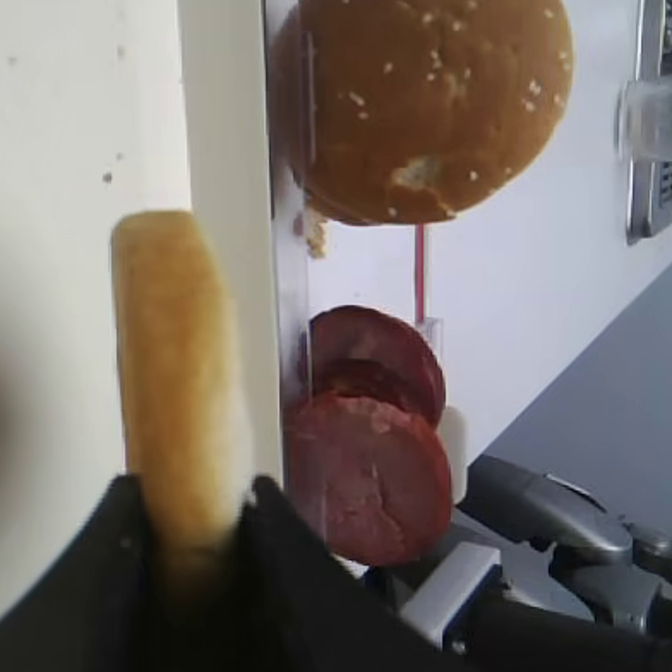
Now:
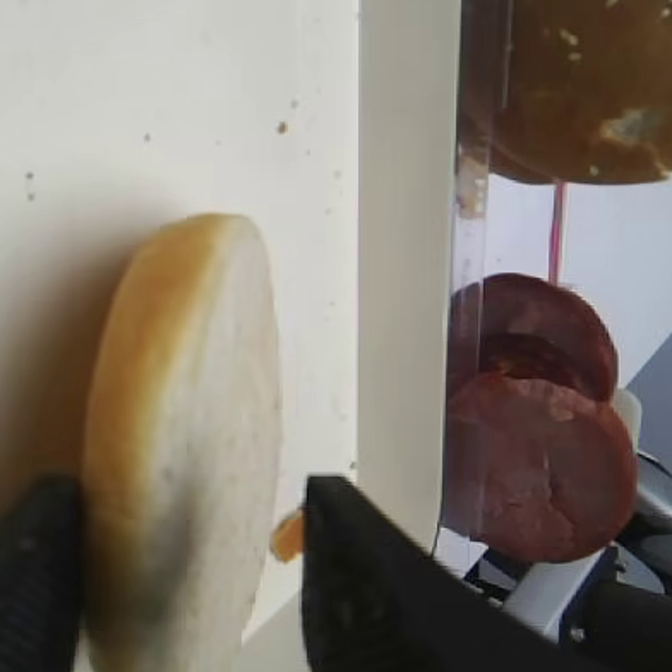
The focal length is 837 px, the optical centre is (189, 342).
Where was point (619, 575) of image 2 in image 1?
[506, 592]
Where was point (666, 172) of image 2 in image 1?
[451, 212]
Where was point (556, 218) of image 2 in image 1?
[418, 258]
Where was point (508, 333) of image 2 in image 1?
[348, 358]
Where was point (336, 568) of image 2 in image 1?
on the gripper
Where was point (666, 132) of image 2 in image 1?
[445, 178]
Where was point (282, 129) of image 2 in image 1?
[107, 179]
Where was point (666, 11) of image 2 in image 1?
[431, 75]
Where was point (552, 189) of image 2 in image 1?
[412, 232]
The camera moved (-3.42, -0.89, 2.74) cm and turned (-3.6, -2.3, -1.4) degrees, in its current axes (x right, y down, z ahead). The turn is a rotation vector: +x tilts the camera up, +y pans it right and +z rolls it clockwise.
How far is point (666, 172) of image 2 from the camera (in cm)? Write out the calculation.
Same point in image 1: (451, 212)
Lens distortion: small
Without the rotation = (451, 212) rotated by (3.6, 2.3, 1.4) degrees = (496, 162)
Disparity in x = 496 − 666 = -170 px
Pixels from centre = 496 − 189 = 307 px
Depth = (focal length × move right − pixels from centre × move ahead) / disparity = (837 × (-3.42) − 307 × 2.74) / (-170) = (-2862.54 − 841.18) / (-170) = -3703.72 / (-170) = 21.8 cm
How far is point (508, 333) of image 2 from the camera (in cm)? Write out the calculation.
Same point in image 1: (348, 358)
Lens distortion: small
Without the rotation = (348, 358) rotated by (3.6, 2.3, 1.4) degrees = (383, 310)
Disparity in x = 383 − 508 = -125 px
Pixels from centre = 383 − 189 = 194 px
Depth = (focal length × move right − pixels from centre × move ahead) / disparity = (837 × (-3.42) − 194 × 2.74) / (-125) = (-2862.54 − 531.56) / (-125) = -3394.1 / (-125) = 27.2 cm
